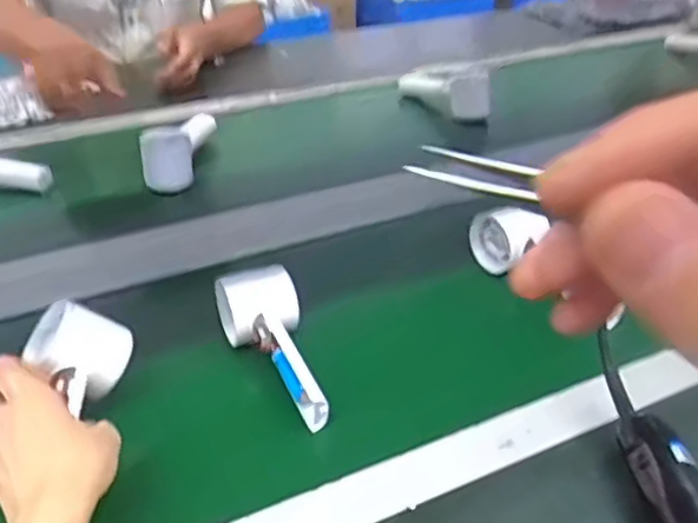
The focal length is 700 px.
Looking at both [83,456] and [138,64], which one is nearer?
[83,456]

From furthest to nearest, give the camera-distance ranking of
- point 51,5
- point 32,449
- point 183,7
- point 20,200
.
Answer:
point 183,7
point 51,5
point 20,200
point 32,449

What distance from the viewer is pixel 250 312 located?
56.1 cm

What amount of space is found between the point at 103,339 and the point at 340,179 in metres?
0.684

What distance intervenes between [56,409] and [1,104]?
684 mm

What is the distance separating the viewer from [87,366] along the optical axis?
0.495m

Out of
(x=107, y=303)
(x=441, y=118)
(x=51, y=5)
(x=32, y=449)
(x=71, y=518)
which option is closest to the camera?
(x=71, y=518)

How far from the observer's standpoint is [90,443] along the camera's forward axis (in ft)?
1.341

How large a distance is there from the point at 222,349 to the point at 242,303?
5.3cm

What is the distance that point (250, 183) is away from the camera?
1170 mm

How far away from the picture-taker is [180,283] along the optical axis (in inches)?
26.89

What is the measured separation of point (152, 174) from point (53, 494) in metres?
0.493

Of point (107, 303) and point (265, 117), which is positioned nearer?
point (107, 303)

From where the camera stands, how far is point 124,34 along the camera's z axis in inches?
49.03

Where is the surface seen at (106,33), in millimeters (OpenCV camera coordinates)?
(-423, -398, 1220)

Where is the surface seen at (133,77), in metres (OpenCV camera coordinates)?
(-0.378, -0.324, 1.229)

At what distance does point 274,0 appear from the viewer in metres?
2.616

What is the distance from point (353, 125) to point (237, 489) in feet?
2.363

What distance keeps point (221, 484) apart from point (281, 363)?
0.097m

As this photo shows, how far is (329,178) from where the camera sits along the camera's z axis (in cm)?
114.6

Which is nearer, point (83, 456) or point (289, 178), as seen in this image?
point (83, 456)

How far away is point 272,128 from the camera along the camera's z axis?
3.723 feet

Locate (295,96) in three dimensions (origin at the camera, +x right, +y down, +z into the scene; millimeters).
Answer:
(-82, -252, 1062)
